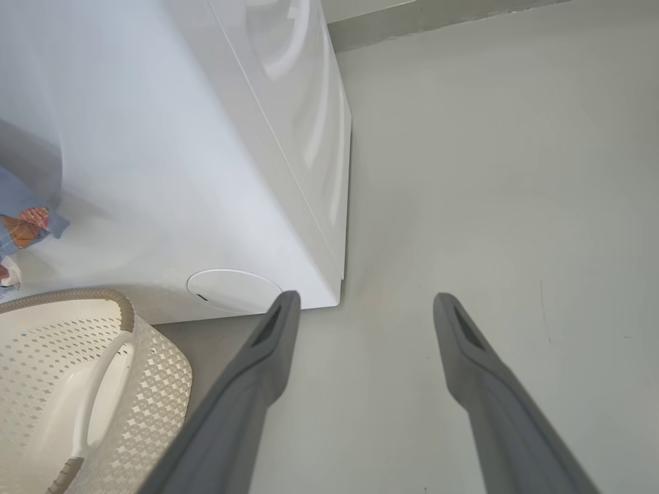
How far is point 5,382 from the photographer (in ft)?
1.465

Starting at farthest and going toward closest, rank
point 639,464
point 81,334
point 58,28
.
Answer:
1. point 81,334
2. point 639,464
3. point 58,28

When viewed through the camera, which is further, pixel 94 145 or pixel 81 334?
pixel 81 334

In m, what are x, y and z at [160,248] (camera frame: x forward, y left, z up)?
(0.323, 0.155, -0.001)

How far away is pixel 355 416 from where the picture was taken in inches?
13.85

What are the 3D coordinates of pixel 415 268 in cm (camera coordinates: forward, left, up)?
(42.7, -11.2, -2.8)

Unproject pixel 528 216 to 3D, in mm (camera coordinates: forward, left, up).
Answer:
(414, -258, 40)

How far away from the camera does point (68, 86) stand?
19.4cm

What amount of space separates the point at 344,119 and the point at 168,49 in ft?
1.366

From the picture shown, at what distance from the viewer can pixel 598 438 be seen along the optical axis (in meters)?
0.271

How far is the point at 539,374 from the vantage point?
31.5cm

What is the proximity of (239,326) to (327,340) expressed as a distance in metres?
0.129

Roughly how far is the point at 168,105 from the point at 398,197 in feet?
1.177

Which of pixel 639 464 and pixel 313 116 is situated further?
pixel 313 116

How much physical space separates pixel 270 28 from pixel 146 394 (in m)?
0.359

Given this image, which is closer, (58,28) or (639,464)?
(58,28)

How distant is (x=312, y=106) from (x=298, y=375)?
0.313m

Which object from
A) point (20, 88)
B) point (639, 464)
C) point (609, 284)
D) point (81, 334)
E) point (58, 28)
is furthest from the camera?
point (81, 334)

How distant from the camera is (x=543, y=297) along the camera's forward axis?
0.354 meters

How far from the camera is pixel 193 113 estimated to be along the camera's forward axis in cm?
20.5

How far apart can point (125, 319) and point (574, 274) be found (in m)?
0.477

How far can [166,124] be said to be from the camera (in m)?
0.212

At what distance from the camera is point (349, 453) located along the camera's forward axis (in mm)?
334
